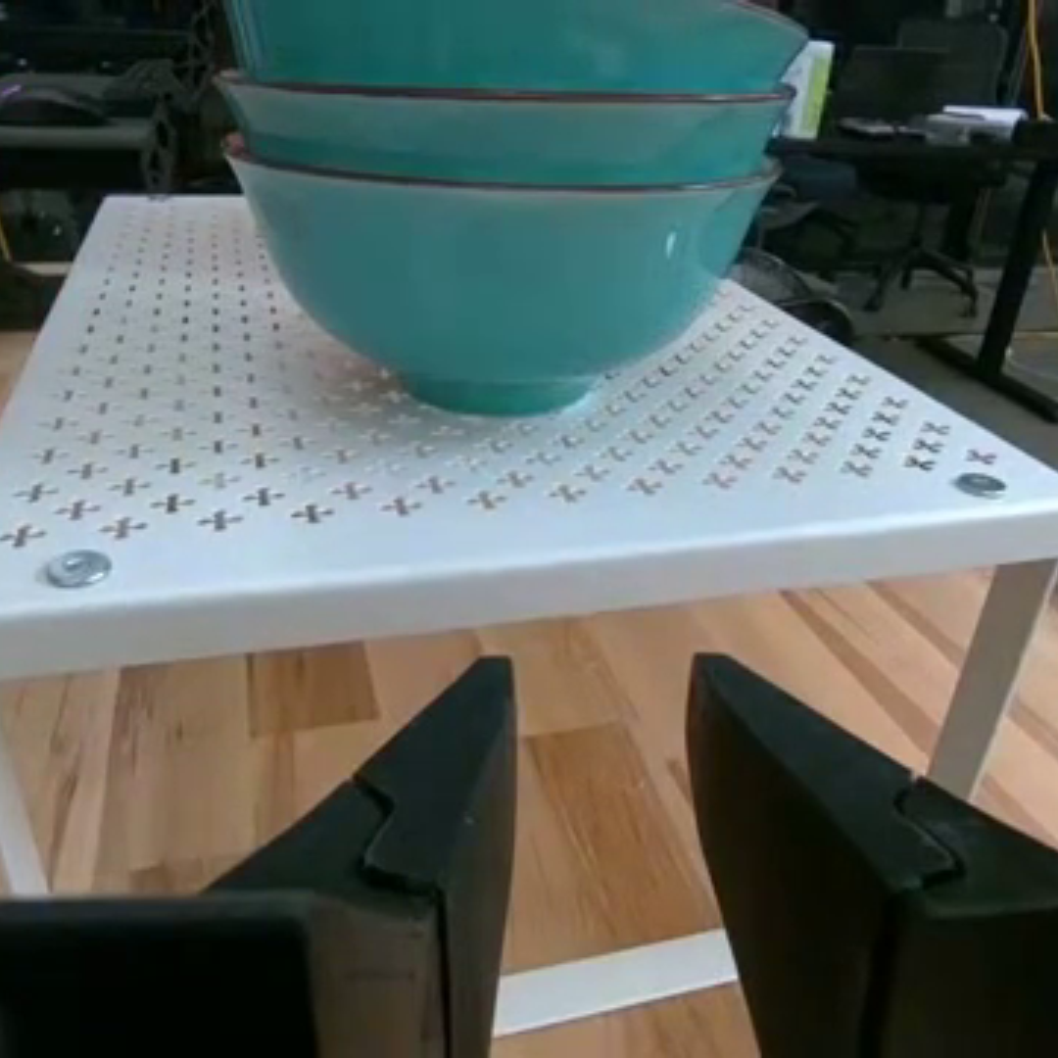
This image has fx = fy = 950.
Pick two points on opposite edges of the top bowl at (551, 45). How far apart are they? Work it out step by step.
Physical size ≈ 10.4 cm
Edges: (236, 47), (797, 47)
Apparent size = 797 − 236 = 561 px
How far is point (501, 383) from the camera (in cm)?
19.7
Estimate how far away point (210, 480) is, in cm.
18.1
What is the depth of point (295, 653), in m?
0.361
